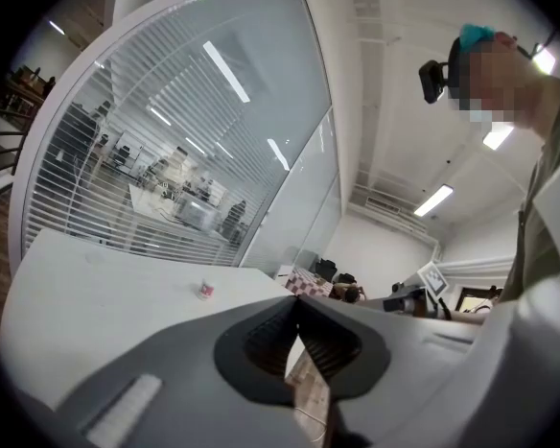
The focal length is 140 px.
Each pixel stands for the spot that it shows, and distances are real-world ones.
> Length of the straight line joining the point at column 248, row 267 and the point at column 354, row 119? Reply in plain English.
The point at column 248, row 267 and the point at column 354, row 119 sit about 89.8in from each other.
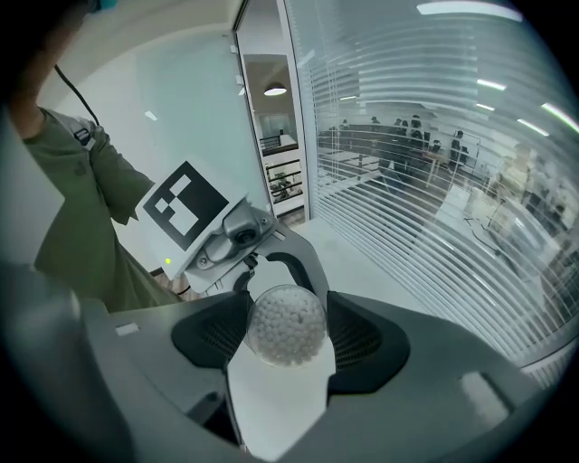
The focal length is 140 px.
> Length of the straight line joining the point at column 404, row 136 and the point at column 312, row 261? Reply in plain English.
The point at column 404, row 136 and the point at column 312, row 261 sit about 13.9in from each other.
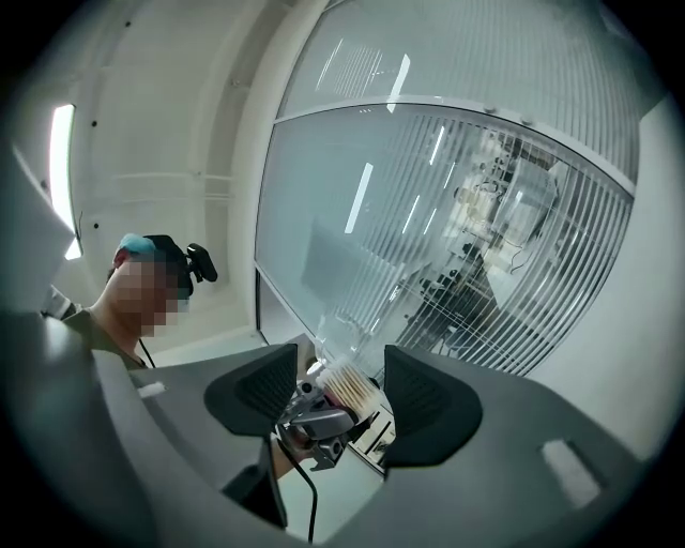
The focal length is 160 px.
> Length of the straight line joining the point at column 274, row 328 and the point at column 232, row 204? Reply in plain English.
The point at column 274, row 328 and the point at column 232, row 204 sit about 57.2in from each other.
